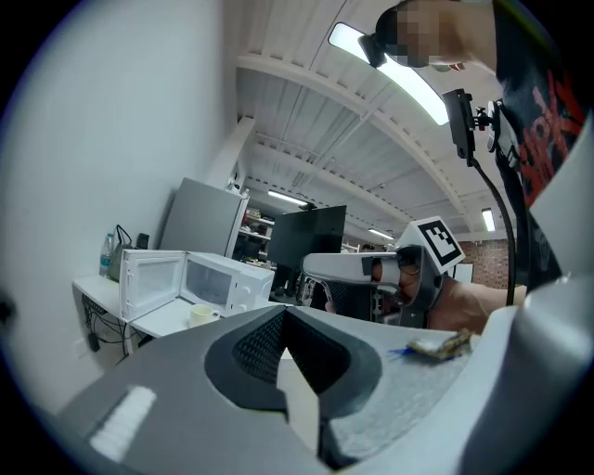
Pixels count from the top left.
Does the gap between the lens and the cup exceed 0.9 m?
No
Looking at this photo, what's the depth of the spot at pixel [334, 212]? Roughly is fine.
1.4 m
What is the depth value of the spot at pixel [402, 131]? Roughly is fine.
1.3 m
